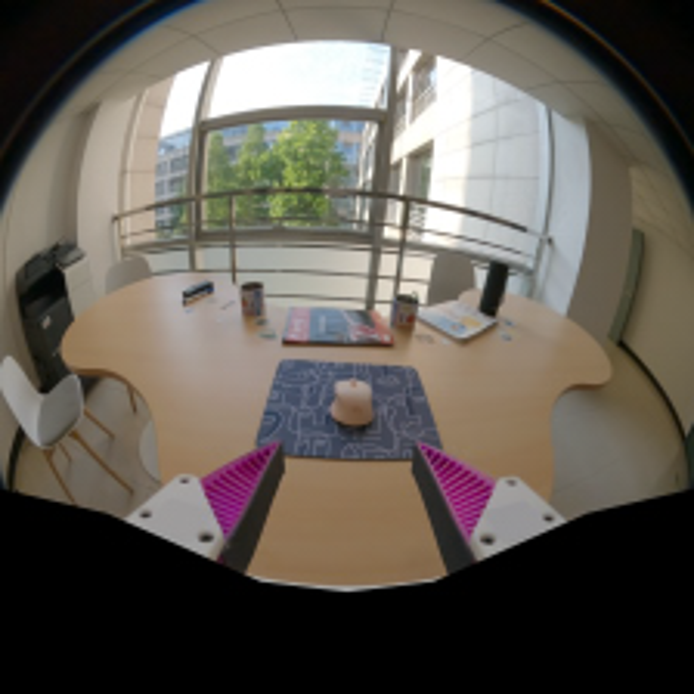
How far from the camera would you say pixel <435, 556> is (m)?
Close to 0.247m.
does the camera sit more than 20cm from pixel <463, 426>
yes
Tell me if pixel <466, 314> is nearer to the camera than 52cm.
no
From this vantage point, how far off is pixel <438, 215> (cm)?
It's 184.4cm away.
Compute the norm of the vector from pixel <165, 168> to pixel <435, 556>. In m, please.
That's roughly 2.881m.
